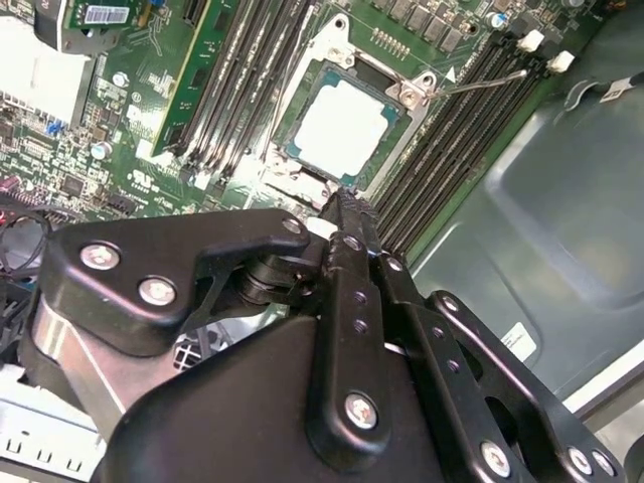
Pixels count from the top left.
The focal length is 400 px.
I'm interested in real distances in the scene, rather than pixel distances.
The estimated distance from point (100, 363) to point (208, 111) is 188 millimetres.
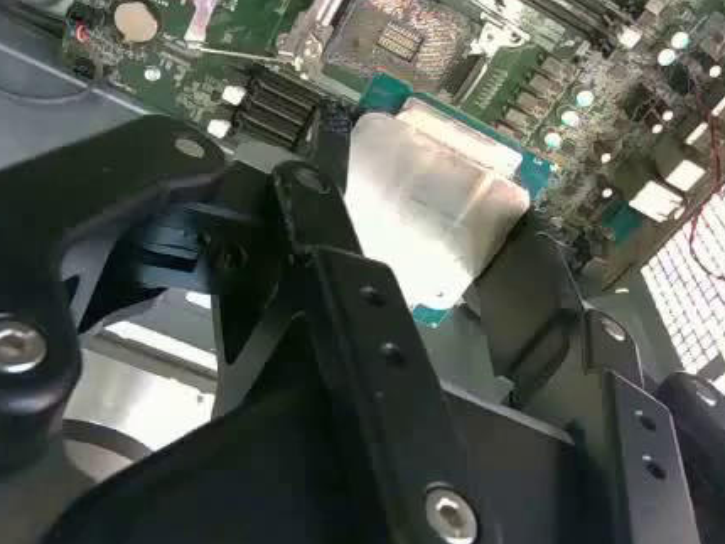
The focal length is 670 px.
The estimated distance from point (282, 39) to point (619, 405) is 265 millimetres.
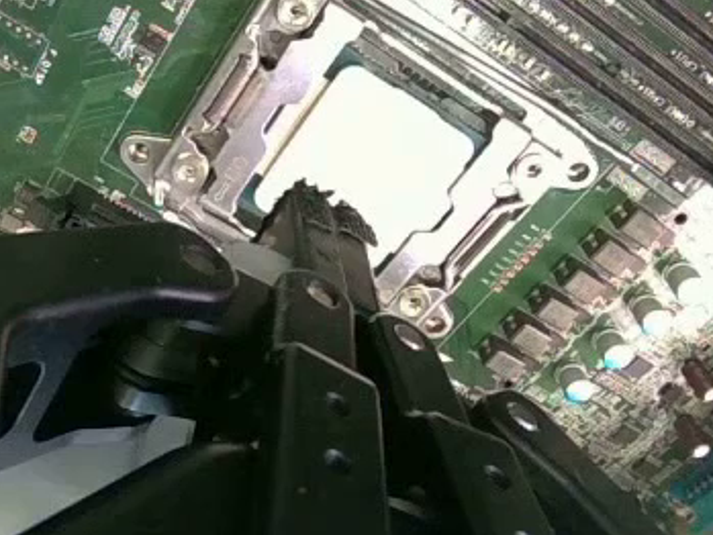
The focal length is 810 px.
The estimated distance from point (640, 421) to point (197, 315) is 190 millimetres.
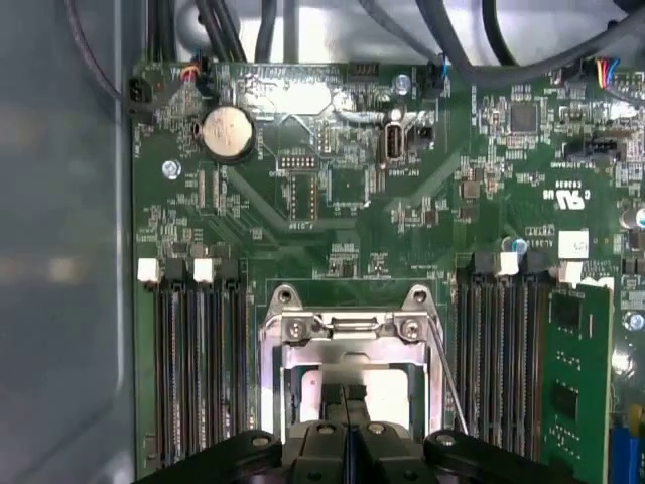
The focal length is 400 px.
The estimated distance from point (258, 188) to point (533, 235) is 117 millimetres.
